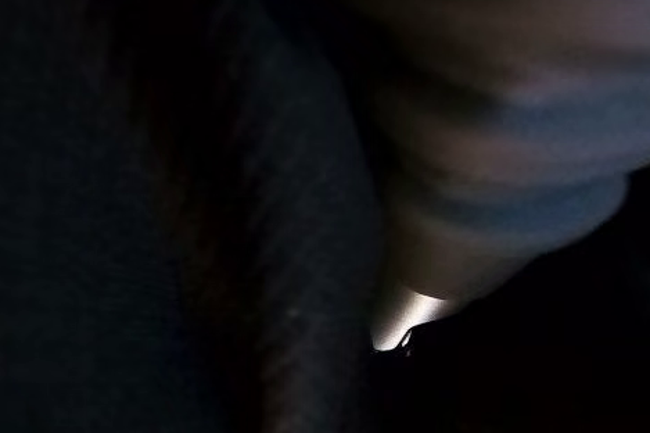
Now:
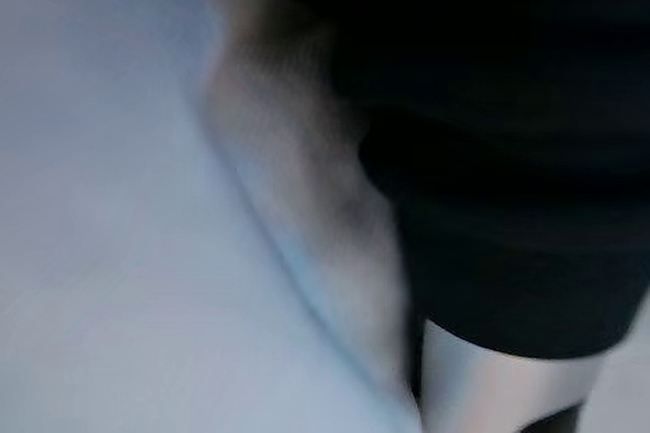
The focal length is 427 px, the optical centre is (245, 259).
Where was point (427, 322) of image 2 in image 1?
on the gripper
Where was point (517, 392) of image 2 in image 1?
moved
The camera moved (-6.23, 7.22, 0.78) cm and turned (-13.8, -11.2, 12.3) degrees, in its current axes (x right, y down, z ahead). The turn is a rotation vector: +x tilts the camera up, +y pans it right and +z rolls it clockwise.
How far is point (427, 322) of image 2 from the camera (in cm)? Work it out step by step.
In image 1: it moves with the camera, so can't triangulate
Estimated depth ≈ 9.2 cm
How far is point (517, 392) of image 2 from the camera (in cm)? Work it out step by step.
In image 1: it moved, so can't triangulate
Estimated depth ≈ 9.0 cm
